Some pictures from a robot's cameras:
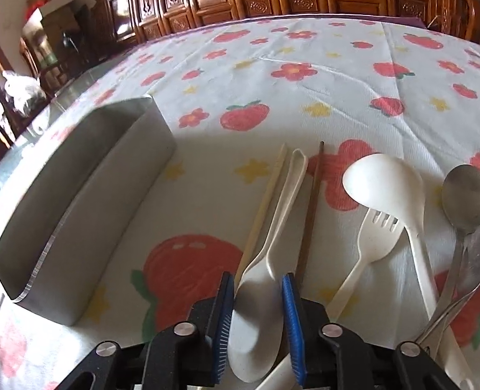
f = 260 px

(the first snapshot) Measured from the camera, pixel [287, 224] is 0.16 m away.
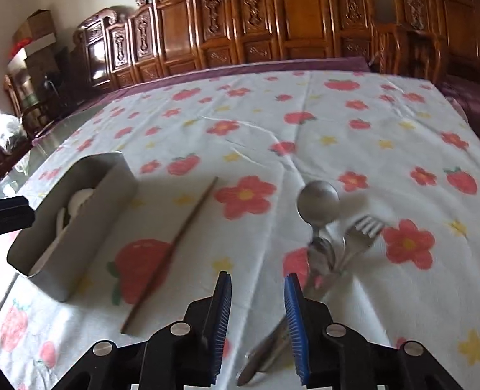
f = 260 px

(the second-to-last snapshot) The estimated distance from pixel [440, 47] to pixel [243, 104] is 0.38 m.
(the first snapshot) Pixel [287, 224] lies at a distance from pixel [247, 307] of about 0.06 m.
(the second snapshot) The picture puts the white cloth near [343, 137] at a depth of 0.34 m.
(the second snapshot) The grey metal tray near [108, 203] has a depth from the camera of 0.29 m.
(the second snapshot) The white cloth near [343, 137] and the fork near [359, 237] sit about 0.19 m from each other.
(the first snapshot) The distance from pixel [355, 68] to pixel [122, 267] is 0.32 m.
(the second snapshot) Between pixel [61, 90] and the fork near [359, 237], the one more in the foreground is the fork near [359, 237].
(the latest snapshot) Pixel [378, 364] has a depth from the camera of 0.06 m.
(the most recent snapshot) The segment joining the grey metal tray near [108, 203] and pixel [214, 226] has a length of 0.14 m.
